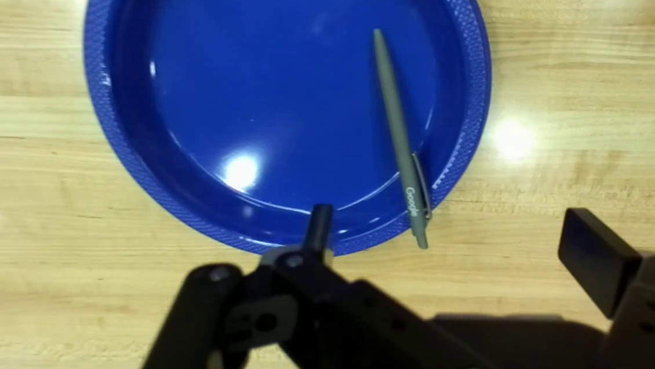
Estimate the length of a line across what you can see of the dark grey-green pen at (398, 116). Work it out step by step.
Actual span: about 13.9 cm
Endpoints: (378, 29), (428, 247)
Span in the image = sqrt((428 - 378)^2 + (247 - 29)^2) = 224 px
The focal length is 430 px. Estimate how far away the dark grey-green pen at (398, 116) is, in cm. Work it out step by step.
Depth = focal length * actual span / span in the image = 430 * 13.9 / 224 = 26.7 cm
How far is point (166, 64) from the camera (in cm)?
25.1
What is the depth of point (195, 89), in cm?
25.8
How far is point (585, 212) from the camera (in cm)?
15.0
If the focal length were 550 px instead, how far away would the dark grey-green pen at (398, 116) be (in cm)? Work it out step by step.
Depth = focal length * actual span / span in the image = 550 * 13.9 / 224 = 34.1 cm
